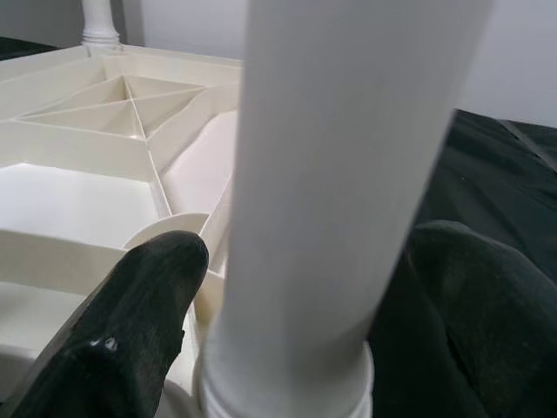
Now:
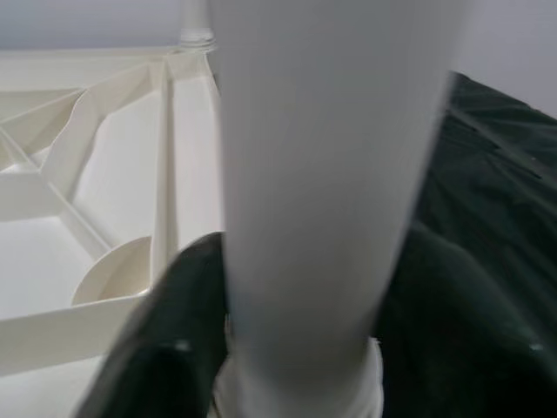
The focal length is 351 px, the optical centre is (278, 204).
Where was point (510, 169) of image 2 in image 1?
out of view
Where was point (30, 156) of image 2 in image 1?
[148, 131]
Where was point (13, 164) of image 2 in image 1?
[134, 134]
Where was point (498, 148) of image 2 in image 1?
out of view
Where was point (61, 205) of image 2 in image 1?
[152, 174]
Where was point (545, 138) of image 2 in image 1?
out of view
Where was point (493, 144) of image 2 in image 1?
out of view
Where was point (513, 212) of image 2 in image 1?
out of view
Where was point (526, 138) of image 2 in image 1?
out of view
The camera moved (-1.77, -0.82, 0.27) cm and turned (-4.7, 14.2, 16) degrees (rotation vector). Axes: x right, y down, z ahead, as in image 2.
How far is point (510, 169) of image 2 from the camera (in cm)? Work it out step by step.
Same point in image 1: out of view, so can't triangulate
Depth ≈ 24.5 cm
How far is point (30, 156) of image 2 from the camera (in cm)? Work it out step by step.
Same point in image 1: (148, 131)
Lens distortion: small
Without the rotation = (148, 131) rotated by (4.7, -14.2, -16) degrees = (11, 146)
Disparity in x = 11 - 30 = -19 px
Pixels from centre = 11 - 278 = -267 px
Depth = (focal length × move right - pixels from centre × move ahead) / disparity = (351 × (-1.77) - (-267) × 0.27) / (-19) = (-621.27 - (-72.09)) / (-19) = -549.18 / (-19) = 28.9 cm
